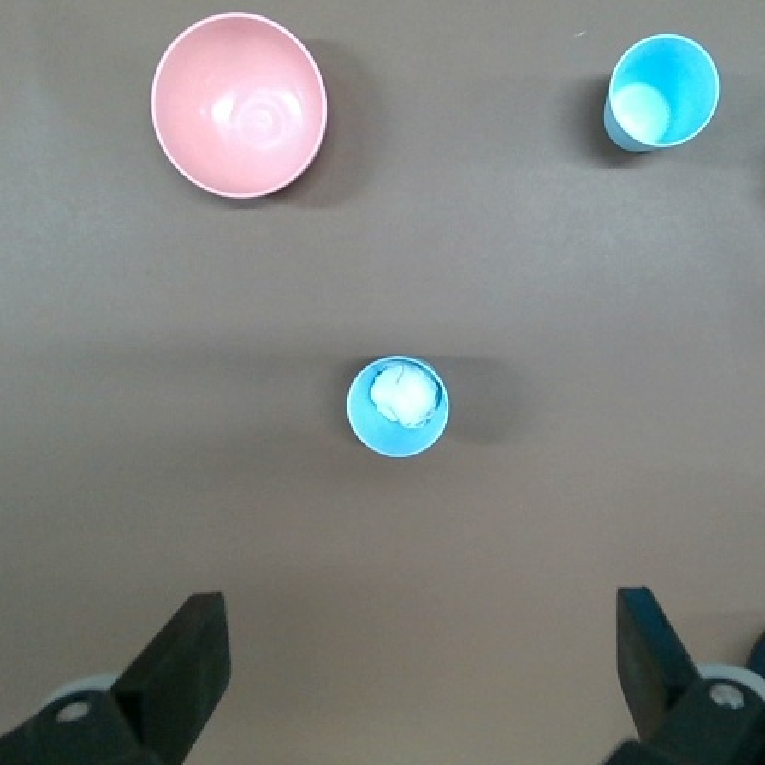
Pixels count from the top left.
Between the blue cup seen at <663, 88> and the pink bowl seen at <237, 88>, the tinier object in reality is the blue cup.
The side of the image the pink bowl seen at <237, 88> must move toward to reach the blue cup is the right.
